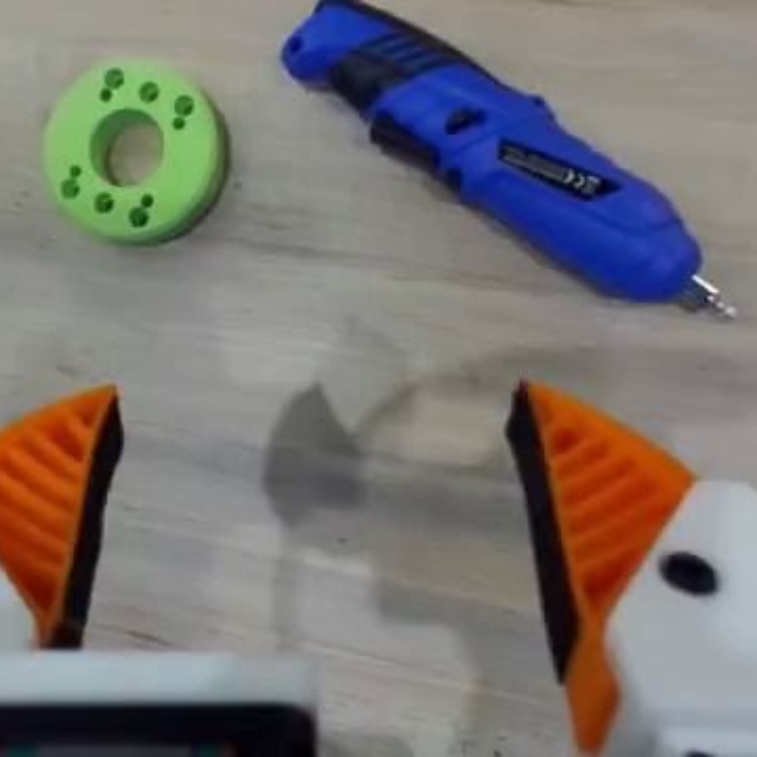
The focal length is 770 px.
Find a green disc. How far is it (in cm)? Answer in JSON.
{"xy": [127, 93], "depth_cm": 37.2}
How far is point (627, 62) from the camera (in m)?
0.356
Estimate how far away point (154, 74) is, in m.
0.370
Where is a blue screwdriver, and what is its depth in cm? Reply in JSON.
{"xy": [467, 127], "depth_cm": 32.7}
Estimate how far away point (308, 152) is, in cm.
37.8
